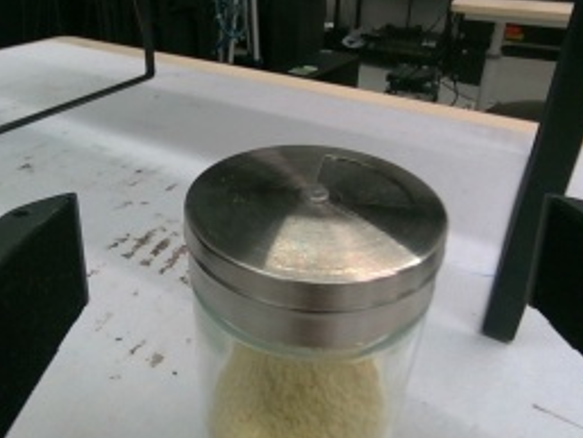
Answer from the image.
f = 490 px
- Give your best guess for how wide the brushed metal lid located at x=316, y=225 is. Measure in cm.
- 4.3 centimeters
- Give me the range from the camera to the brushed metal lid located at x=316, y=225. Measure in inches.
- 3.4 inches
